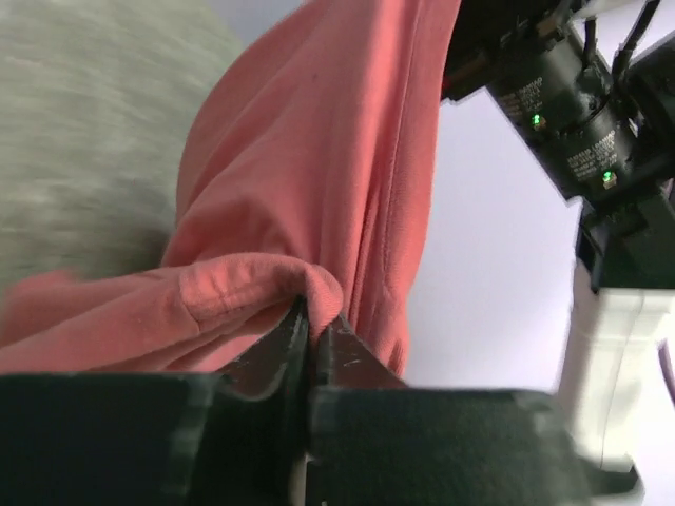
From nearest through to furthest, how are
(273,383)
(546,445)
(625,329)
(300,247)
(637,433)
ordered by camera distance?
(546,445), (273,383), (300,247), (625,329), (637,433)

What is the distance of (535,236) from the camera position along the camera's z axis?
2.587 ft

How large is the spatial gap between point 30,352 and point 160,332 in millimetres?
63

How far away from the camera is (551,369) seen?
0.74 m

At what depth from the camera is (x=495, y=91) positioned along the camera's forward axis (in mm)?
253

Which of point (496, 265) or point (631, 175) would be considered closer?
point (631, 175)

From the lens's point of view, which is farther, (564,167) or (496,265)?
(496,265)

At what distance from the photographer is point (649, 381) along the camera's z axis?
1.044 feet

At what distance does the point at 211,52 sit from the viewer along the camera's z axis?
0.64m

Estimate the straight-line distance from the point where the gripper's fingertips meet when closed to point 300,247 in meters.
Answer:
0.03

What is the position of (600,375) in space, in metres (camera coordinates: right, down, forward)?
(0.210, 0.095, 0.323)

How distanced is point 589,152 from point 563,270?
0.58m

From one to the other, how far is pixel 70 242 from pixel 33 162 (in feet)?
0.25

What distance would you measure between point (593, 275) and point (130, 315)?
0.958 feet

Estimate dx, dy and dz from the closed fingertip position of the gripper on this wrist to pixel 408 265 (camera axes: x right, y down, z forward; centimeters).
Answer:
(3.5, -1.4, 1.8)

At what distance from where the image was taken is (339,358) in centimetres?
8.8

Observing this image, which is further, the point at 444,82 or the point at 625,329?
the point at 625,329

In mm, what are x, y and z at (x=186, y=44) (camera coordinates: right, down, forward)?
(-214, -302, 585)

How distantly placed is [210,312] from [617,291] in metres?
0.27

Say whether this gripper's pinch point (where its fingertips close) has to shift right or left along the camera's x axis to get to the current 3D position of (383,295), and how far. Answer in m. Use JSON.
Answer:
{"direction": "right", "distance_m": 0.025}

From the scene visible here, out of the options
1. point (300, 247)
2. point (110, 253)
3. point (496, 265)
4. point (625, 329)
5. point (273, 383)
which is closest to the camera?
point (273, 383)

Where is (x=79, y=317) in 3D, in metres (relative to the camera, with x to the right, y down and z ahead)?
(-0.111, 0.027, 0.177)

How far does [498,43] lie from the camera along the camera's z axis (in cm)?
22.8

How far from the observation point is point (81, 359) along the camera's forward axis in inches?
6.69

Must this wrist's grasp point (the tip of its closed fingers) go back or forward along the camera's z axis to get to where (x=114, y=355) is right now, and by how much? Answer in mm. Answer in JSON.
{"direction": "forward", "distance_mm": 20}

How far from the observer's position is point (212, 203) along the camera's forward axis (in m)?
0.19

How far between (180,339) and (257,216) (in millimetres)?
60
